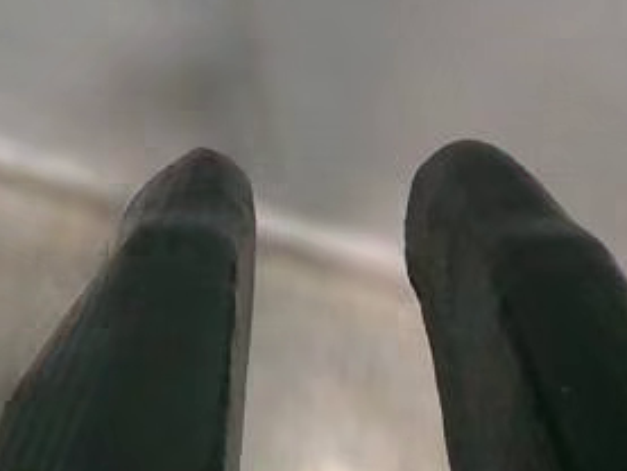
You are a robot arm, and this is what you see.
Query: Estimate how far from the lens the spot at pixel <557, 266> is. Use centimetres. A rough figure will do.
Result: 7 cm
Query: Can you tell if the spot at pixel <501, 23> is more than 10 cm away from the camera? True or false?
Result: true
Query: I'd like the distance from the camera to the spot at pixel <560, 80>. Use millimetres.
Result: 244 mm
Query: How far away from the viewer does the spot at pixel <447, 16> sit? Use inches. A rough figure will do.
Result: 9 in
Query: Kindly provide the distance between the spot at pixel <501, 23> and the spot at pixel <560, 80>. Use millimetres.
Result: 32 mm
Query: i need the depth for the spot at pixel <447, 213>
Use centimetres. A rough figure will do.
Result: 9 cm
